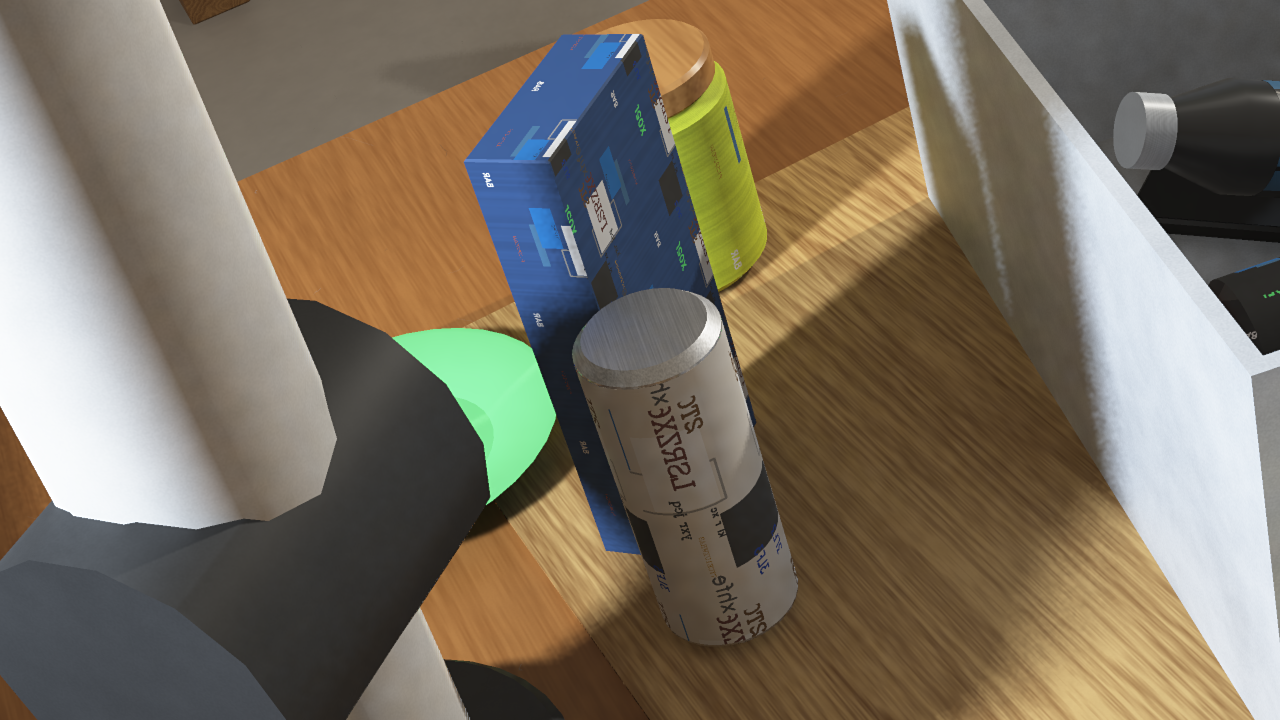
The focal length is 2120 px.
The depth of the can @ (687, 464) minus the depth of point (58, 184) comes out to 20.5 cm.
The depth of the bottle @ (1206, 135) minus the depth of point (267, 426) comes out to 23.0 cm.
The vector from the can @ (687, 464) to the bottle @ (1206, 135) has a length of 25.4 cm.
